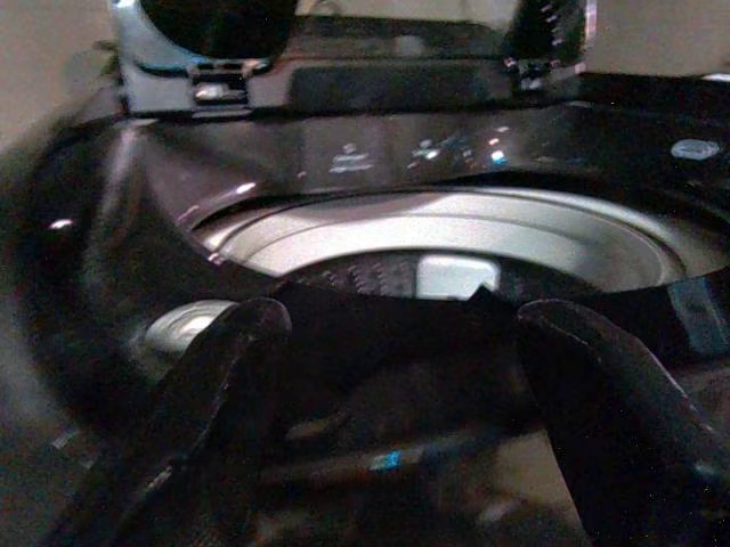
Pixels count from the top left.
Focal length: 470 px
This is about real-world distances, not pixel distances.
How much distance lies between the spot at pixel (462,92) and the spot at pixel (431,117), point to point?
Answer: 46 millimetres
Compared with the spot at pixel (197,494), is the spot at pixel (451,211) closer to the camera?
Answer: No
How far is the spot at pixel (460,149) from where the picture was taken?
Answer: 557 millimetres
How far does the spot at pixel (544,144) lie from the point of view of this shot?
Answer: 570 millimetres
Does the spot at pixel (462,92) appear deeper in the image than the spot at pixel (169,386)?
Answer: Yes
Estimate the distance between the camera and the spot at pixel (431,117).
Answer: 527 millimetres
How far are the spot at pixel (197,494) and the spot at pixel (544,144) from each other?
Answer: 592 millimetres
